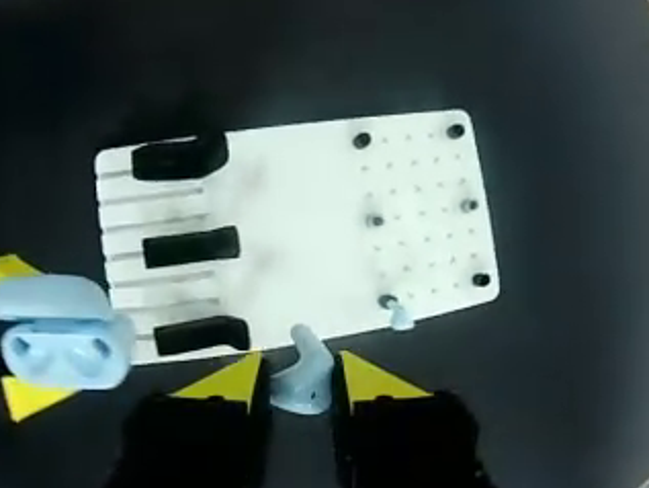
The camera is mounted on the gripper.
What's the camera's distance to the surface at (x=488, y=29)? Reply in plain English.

It's 34.8 centimetres away.

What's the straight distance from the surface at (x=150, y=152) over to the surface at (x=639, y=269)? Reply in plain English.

Around 47.6 centimetres.

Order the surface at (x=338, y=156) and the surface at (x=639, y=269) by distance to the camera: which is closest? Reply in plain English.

The surface at (x=338, y=156), I think.

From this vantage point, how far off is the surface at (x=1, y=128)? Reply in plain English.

The surface at (x=1, y=128) sits about 27.2 centimetres away.

